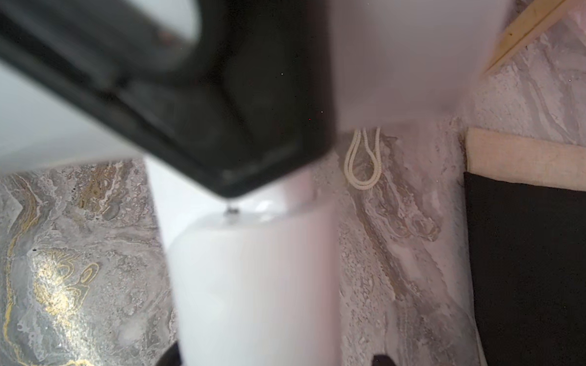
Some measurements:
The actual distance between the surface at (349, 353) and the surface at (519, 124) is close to 28.8 cm.
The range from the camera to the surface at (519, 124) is 36.3 cm.
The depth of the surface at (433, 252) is 30.7 cm.
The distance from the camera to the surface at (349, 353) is 27.2 cm.
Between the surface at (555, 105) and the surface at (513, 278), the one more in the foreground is the surface at (513, 278).
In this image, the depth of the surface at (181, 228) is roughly 5.4 cm.
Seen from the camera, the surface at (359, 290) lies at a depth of 28.8 cm.
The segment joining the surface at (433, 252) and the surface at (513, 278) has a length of 6.8 cm.
